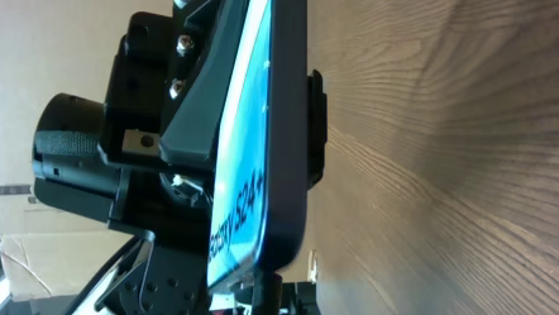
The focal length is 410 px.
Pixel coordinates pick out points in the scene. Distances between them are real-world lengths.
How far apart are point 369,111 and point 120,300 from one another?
14.12 inches

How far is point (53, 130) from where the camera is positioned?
0.230m

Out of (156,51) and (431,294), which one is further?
(431,294)

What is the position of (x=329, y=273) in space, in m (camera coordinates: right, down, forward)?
(0.091, 0.212, 0.738)

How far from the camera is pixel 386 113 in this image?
17.93 inches

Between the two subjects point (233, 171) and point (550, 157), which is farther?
point (550, 157)

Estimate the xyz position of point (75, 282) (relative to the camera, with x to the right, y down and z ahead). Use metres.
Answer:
(-0.444, 0.272, 0.864)

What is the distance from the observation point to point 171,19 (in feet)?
0.608

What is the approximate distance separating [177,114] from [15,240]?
86.9cm

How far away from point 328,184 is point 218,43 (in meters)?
0.609

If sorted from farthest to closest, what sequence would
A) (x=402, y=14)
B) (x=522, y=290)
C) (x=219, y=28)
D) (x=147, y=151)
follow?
(x=402, y=14) → (x=522, y=290) → (x=147, y=151) → (x=219, y=28)

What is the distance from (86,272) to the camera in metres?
0.863

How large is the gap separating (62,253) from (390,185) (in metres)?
0.726

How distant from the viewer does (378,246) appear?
48.7cm

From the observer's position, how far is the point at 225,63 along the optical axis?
135 millimetres

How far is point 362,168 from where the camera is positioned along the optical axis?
538 mm

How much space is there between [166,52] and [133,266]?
0.157 meters

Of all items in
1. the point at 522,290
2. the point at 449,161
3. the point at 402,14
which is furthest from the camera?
the point at 402,14

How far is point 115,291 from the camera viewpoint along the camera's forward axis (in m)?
0.256

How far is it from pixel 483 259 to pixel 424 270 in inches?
3.71

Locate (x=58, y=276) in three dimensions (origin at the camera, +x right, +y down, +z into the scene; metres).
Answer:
(-0.475, 0.256, 0.855)

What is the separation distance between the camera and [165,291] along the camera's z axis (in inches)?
9.80

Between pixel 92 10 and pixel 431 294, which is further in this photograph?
pixel 92 10
